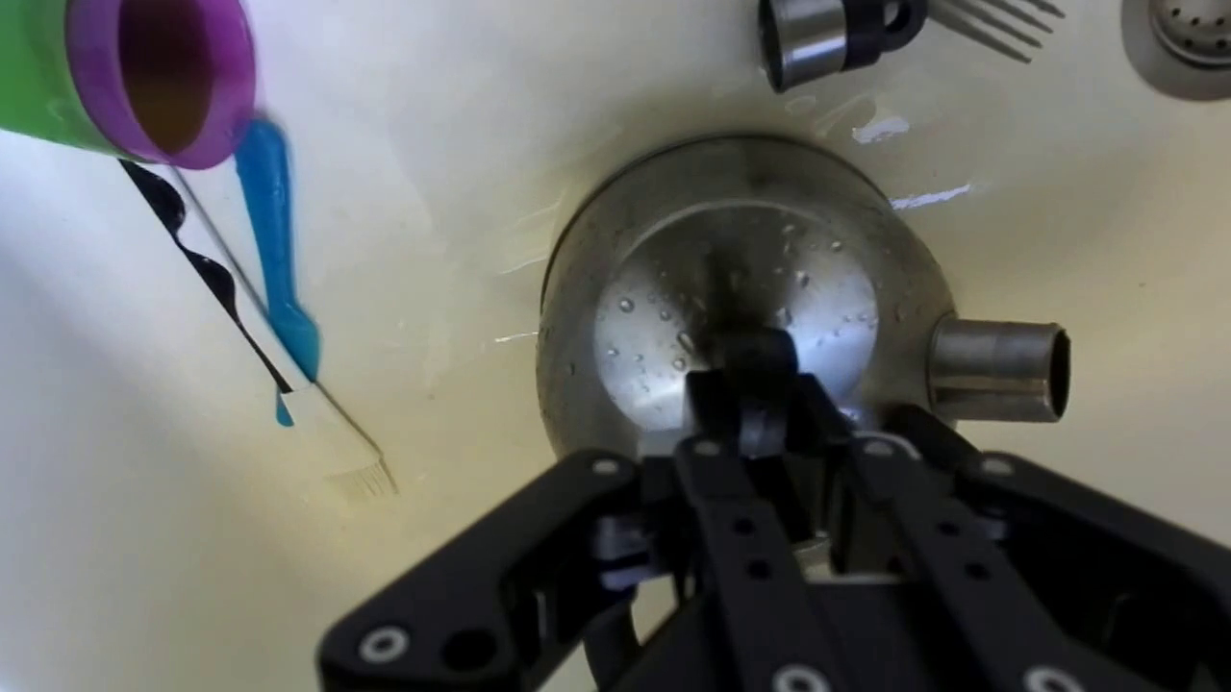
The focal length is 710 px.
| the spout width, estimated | 44 mm |
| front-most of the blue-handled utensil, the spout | the spout |
